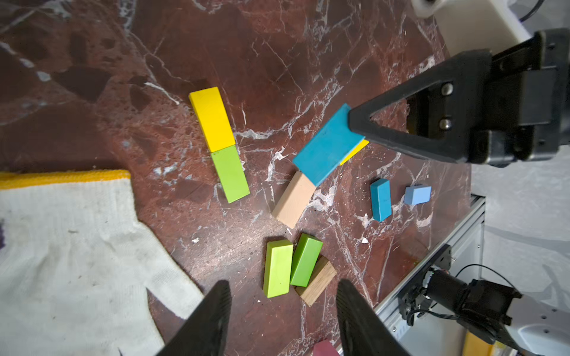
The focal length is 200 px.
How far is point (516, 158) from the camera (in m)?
0.12
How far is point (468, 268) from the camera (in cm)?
59.3
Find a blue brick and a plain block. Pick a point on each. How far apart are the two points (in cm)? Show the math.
Blue brick: pixel (381, 186), depth ≈ 31.2 cm
Plain block: pixel (309, 246), depth ≈ 25.7 cm
Offset across the image ≈ 13.8 cm
Depth offset = 31.2 − 25.7 = 5.5 cm
Total distance = √(offset across the image² + depth offset²) = √(13.8² + 5.5²) = 14.9 cm
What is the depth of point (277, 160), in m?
0.23
